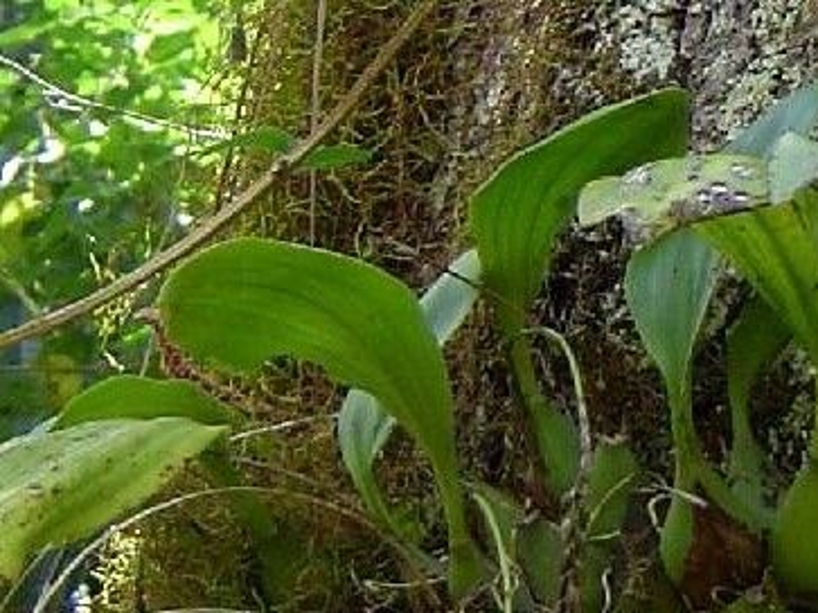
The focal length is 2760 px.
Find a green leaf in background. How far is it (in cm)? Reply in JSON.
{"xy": [697, 271], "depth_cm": 73.1}
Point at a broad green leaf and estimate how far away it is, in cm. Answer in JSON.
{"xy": [325, 332], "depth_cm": 71.3}
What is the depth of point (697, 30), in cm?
86.2
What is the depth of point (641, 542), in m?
0.760
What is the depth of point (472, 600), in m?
0.750
